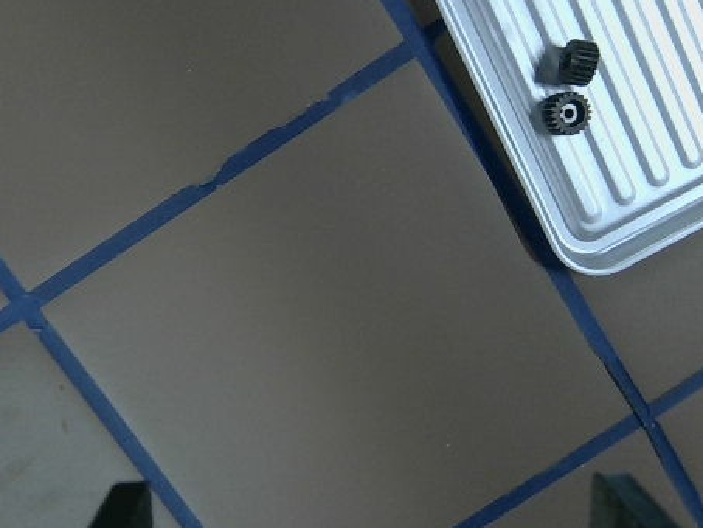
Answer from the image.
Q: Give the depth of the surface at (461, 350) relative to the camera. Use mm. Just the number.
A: 396
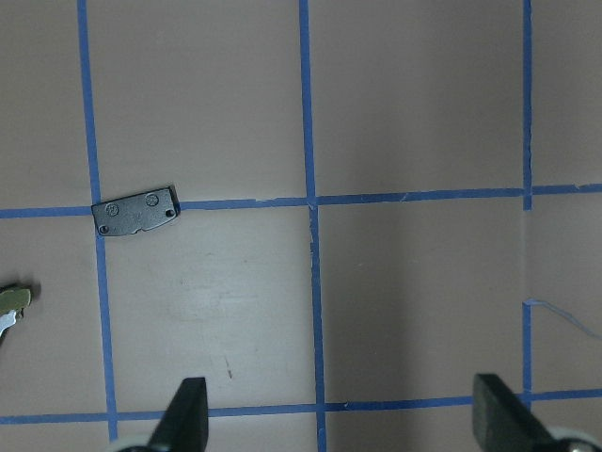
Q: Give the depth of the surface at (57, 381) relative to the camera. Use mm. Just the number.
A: 500
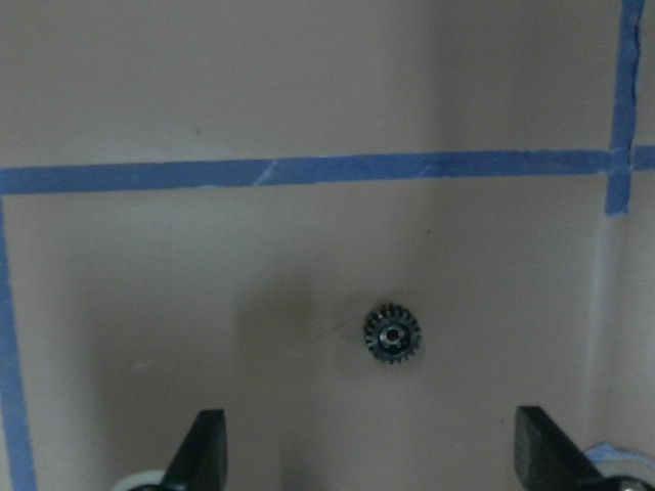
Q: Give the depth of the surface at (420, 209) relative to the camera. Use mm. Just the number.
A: 169
